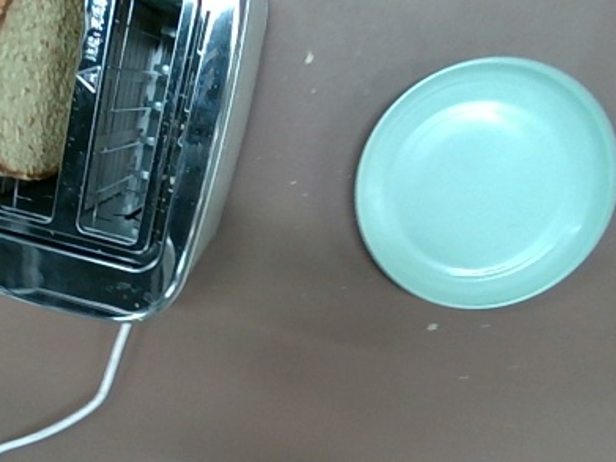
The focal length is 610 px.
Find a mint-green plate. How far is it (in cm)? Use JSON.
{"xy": [489, 174], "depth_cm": 49.8}
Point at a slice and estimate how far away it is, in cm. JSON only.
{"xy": [22, 21], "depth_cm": 30.7}
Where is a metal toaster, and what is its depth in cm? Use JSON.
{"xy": [103, 238], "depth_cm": 36.2}
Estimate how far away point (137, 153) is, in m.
0.39
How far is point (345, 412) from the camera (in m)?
0.58
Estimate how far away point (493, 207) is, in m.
0.50
